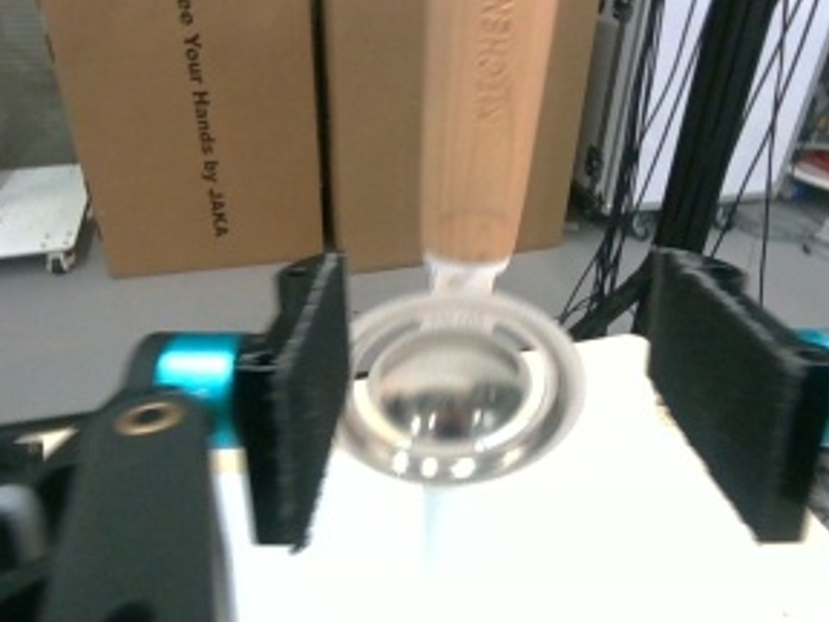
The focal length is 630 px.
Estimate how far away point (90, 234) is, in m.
2.06
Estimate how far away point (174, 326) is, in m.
1.68
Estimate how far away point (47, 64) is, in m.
2.26
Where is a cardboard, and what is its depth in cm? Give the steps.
Position in the image: (177, 10)
Edges: (68, 104), (313, 93)
Size in the image = sqrt((313 - 68)^2 + (104 - 93)^2) = 245 px
Actual size ≈ 61.2 cm
Depth = focal length * actual size / size in the image = 630 * 61.2 / 245 = 157.4 cm
